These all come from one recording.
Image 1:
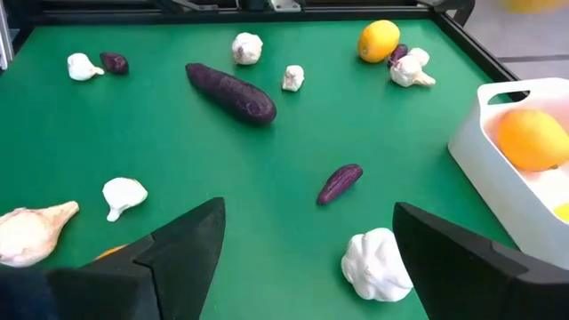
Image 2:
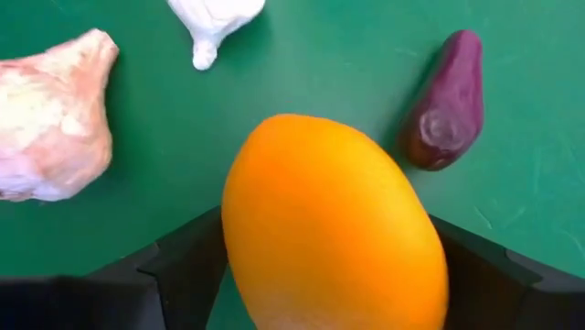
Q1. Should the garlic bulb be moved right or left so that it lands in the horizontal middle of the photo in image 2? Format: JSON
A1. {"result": "right"}

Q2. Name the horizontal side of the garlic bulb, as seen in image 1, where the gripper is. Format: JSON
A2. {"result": "left"}

